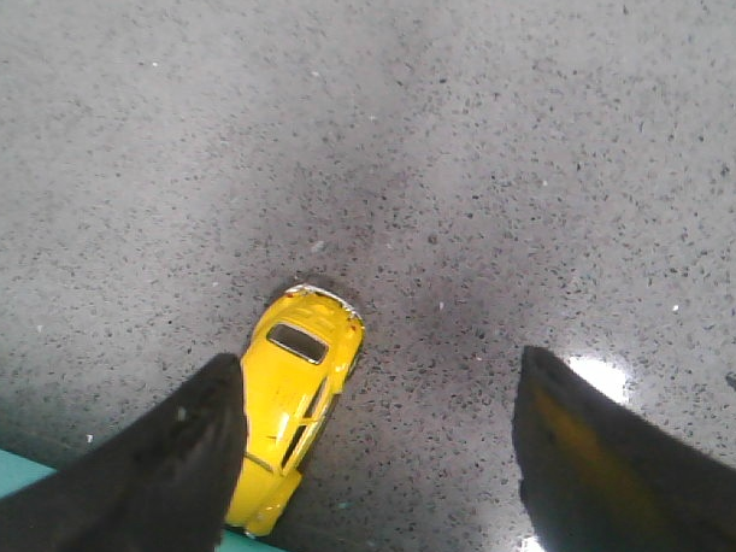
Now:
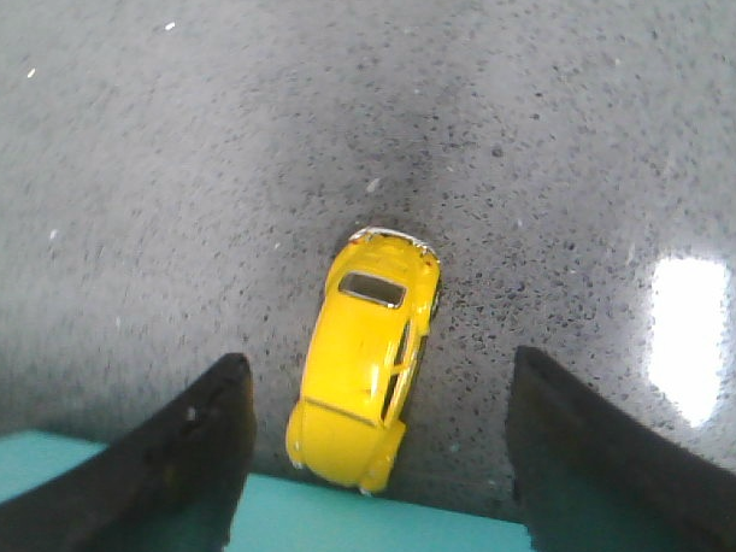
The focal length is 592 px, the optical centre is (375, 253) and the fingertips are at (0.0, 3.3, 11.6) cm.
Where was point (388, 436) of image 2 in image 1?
[283, 484]
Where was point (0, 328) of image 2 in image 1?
out of view
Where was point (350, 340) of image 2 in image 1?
[267, 386]
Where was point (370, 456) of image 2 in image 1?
[262, 500]
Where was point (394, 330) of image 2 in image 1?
[310, 384]
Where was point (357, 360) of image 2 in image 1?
[269, 407]
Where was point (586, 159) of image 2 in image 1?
[506, 261]
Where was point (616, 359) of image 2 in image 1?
[502, 445]
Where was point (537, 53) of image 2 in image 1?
[480, 162]
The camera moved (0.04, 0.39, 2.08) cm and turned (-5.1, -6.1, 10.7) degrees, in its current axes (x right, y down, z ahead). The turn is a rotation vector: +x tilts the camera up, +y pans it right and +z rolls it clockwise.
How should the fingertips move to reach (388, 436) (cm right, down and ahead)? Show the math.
Same point in image 1: (283, 484)
Lens distortion: small
Without the rotation = (283, 484) rotated by (5.1, 6.1, -10.7) degrees = (386, 431)
Shift in y = 431 - 436 = -5 px, too small to triangulate
Estimated depth ≈ 23.4 cm
Right of the camera = (x - centre x) * depth / focal length = (388 - 375) * 23.4 / 592 = 0.5 cm
Down from the camera = (y - centre y) * depth / focal length = (436 - 253) * 23.4 / 592 = 7.2 cm
Offset = (right, down, depth) - fingertips = (0.5, 7.2, 23.4) - (0.0, 3.3, 11.6) = (0.5, 3.9, 11.8) cm
Between the fingers? no
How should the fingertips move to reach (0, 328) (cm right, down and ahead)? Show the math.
Same point in image 1: out of view, so can't triangulate
Estimated depth ≈ 30.6 cm
Right of the camera ≈ -19.1 cm
Down from the camera ≈ 3.8 cm
Offset = (right, down, depth) - fingertips = (-19.1, 3.8, 30.6) - (0.0, 3.3, 11.6) = (-19.1, 0.5, 19.0) cm
Between the fingers? no
